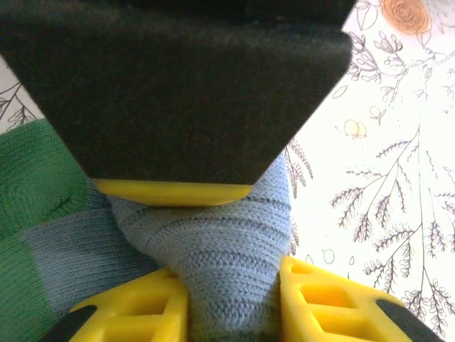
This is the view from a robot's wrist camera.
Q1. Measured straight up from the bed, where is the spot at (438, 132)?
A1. 0.0 centimetres

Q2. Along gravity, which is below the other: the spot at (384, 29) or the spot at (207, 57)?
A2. The spot at (384, 29)

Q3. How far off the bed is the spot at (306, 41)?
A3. 8.9 centimetres

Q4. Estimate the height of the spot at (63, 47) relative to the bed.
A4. 8.5 centimetres

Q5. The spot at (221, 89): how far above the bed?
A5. 8.2 centimetres

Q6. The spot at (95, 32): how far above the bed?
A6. 8.7 centimetres

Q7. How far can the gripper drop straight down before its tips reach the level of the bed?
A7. 2.1 centimetres

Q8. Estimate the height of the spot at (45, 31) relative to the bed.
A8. 8.7 centimetres

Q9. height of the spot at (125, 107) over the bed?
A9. 7.6 centimetres

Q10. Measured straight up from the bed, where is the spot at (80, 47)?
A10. 8.6 centimetres

